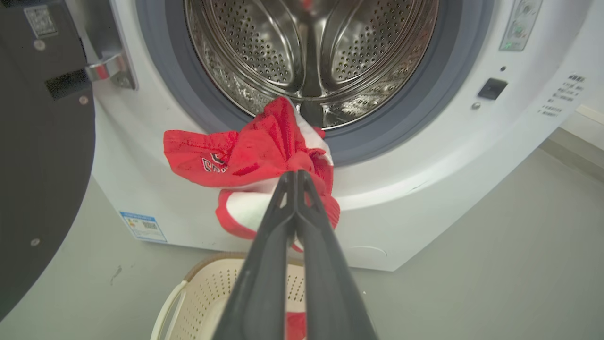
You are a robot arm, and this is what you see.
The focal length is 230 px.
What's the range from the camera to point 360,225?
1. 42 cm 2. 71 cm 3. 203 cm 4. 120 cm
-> 1. 42 cm
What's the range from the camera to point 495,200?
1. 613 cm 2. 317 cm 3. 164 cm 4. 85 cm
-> 4. 85 cm
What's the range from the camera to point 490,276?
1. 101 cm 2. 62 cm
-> 2. 62 cm
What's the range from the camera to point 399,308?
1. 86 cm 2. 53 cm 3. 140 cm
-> 2. 53 cm
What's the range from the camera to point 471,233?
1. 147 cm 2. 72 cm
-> 2. 72 cm
